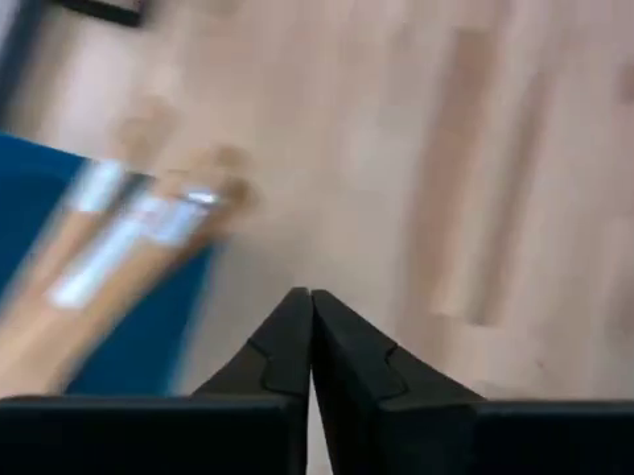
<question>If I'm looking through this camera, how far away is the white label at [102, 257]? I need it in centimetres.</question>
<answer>Close to 25.4 cm.</answer>
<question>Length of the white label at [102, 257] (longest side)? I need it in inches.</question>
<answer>It's 3.5 in long.</answer>
